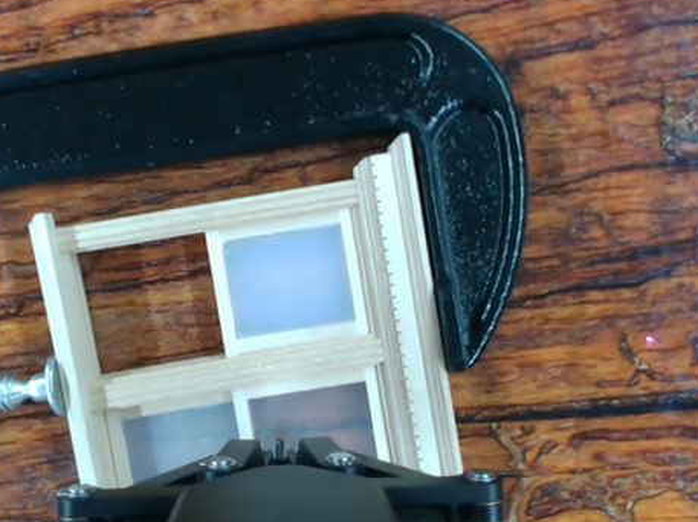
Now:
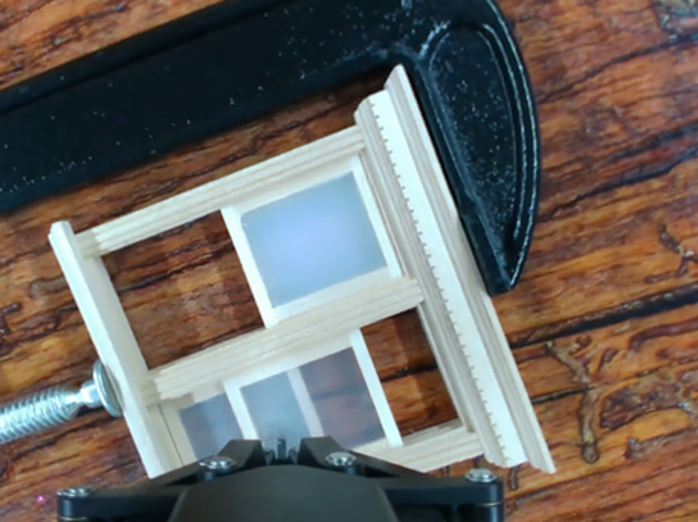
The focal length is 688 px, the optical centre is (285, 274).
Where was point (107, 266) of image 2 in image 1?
[81, 264]
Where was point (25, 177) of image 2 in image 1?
[17, 160]
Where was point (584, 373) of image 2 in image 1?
[521, 459]
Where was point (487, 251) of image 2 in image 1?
[454, 329]
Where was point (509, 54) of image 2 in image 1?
[512, 143]
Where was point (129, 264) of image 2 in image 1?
[103, 266]
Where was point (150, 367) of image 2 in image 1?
[103, 371]
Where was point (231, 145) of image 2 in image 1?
[228, 171]
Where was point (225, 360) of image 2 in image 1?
[180, 380]
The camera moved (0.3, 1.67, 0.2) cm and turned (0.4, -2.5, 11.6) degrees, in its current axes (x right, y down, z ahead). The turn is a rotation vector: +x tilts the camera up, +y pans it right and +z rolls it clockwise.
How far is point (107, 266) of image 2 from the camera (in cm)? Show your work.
Same point in image 1: (81, 264)
Lens distortion: small
With the camera's turn undone = (81, 264) rotated by (-0.4, 2.5, -11.6) degrees = (116, 307)
Parallax in y = 307 − 266 = 41 px
Pixels from centre = 307 − 274 = 33 px
Depth = (focal length × move down − pixels from centre × move ahead) ÷ parallax = (688 × 1.67 − 33 × 0.2) ÷ 41 = (1148.96 − 6.6) ÷ 41 = 1142.36 ÷ 41 = 27.9 cm
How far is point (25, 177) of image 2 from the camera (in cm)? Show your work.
Same point in image 1: (17, 160)
Lens distortion: small
With the camera's turn undone = (17, 160) rotated by (-0.4, 2.5, -11.6) degrees = (35, 219)
Parallax in y = 219 − 177 = 42 px
Pixels from centre = 219 − 274 = -55 px
Depth = (focal length × move down − pixels from centre × move ahead) ÷ parallax = (688 × 1.67 − (-55) × 0.2) ÷ 42 = (1148.96 − (-11)) ÷ 42 = 1159.96 ÷ 42 = 27.6 cm
